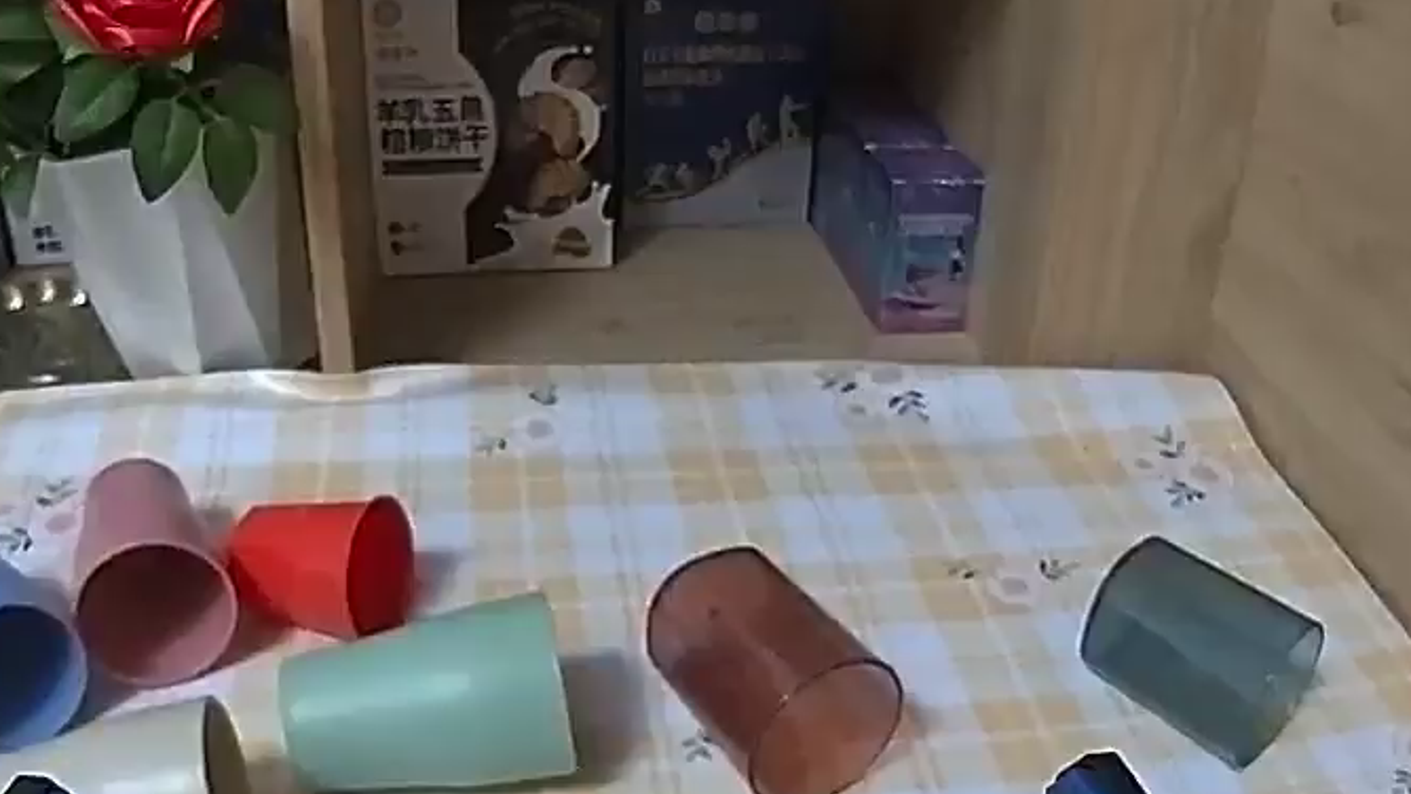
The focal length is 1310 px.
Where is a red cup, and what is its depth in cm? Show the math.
Pixel: (313, 566)
Edges: (234, 577), (415, 563)
Span in the image = sqrt((415 - 234)^2 + (577 - 563)^2) = 182 px
True span ≈ 8.2 cm
Distance from the camera = focal length * true span / span in the image = 1310 * 8.2 / 182 = 59.0 cm
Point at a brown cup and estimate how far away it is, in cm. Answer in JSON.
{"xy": [769, 672], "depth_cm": 47.2}
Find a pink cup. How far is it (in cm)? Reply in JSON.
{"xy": [148, 585], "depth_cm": 57.3}
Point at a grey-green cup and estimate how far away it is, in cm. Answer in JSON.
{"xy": [1192, 645], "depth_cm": 49.6}
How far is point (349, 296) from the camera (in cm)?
74.2
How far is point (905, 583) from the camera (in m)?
0.61
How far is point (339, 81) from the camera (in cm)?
70.7
